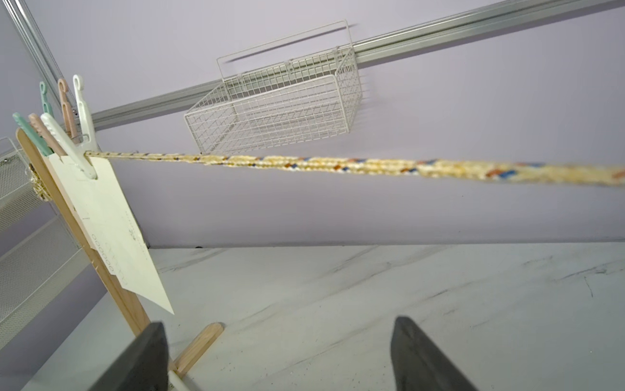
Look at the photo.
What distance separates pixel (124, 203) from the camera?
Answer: 29.7cm
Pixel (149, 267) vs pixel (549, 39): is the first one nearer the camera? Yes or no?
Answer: yes
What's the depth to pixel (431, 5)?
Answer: 49.0cm
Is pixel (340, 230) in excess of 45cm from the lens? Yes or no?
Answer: yes
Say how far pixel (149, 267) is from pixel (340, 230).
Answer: 50.0cm
